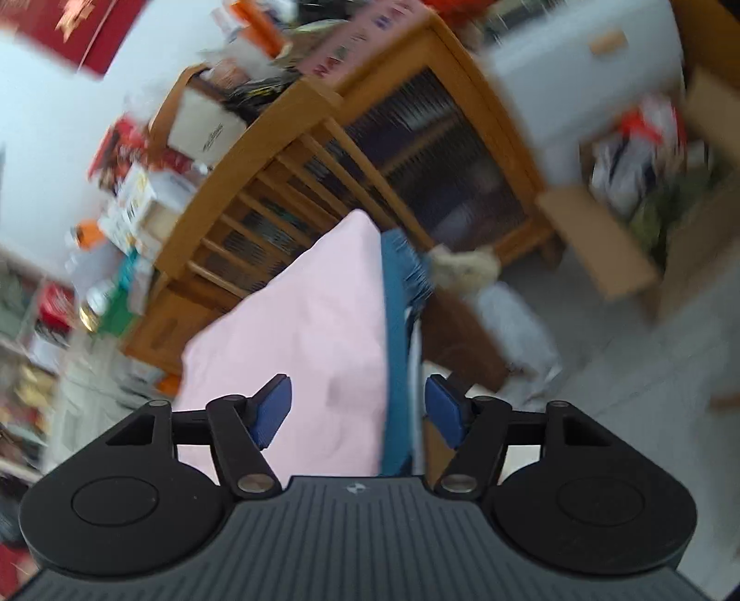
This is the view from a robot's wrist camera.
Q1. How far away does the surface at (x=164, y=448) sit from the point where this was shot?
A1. 6.1 centimetres.

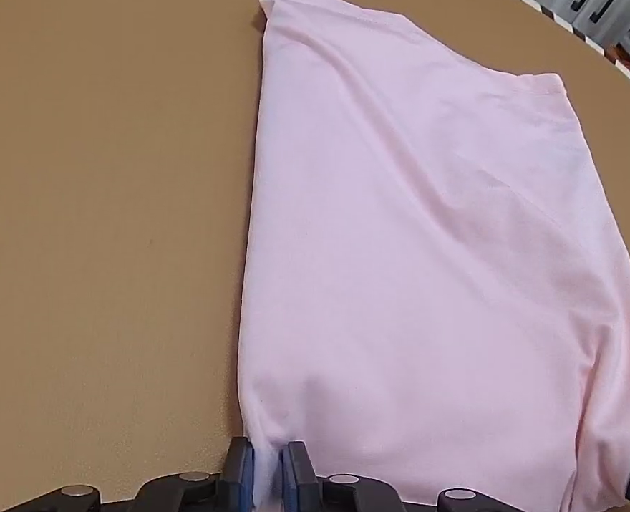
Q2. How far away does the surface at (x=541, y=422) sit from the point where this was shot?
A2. 18.3 centimetres.

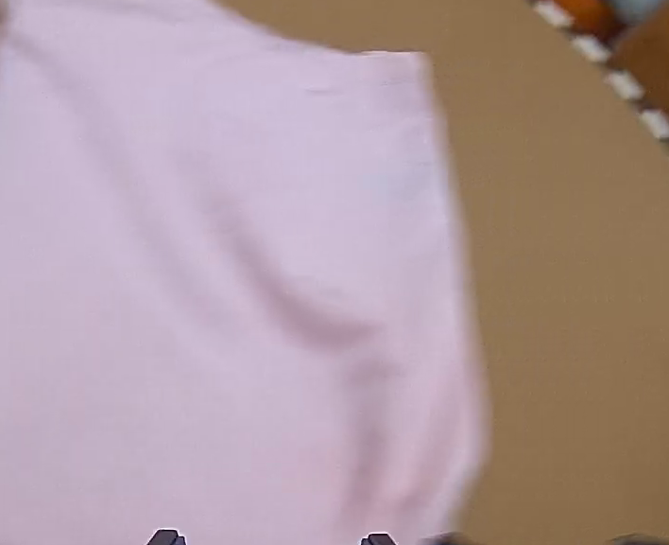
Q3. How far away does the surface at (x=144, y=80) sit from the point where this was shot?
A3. 29.0 centimetres.

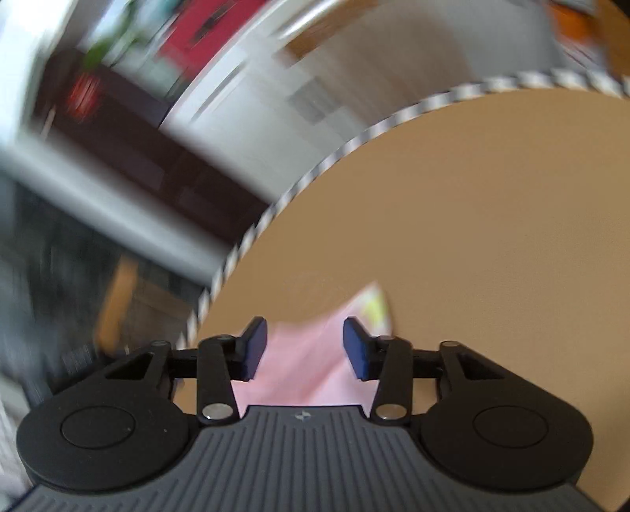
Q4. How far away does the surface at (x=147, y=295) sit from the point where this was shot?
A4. 173.4 centimetres.

